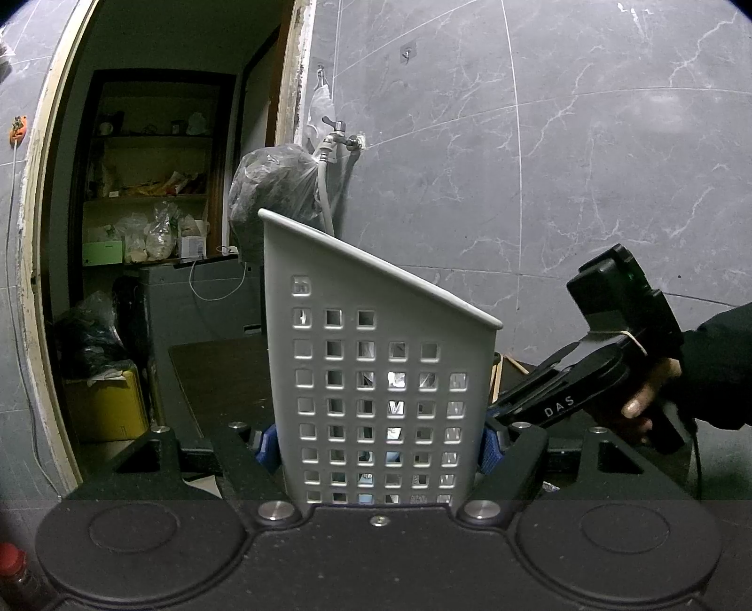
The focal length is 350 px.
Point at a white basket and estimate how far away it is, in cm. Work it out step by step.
Location: (379, 361)
Edges: (269, 356), (492, 358)
Apparent span = sqrt((492 - 269)**2 + (358 - 356)**2) = 223 px
Real span ~ 6.8 cm
Distance from the camera = focal length * real span / apparent span = 350 * 6.8 / 223 = 10.7 cm
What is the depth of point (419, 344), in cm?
10.3
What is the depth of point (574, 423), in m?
0.32
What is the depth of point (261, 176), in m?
0.67
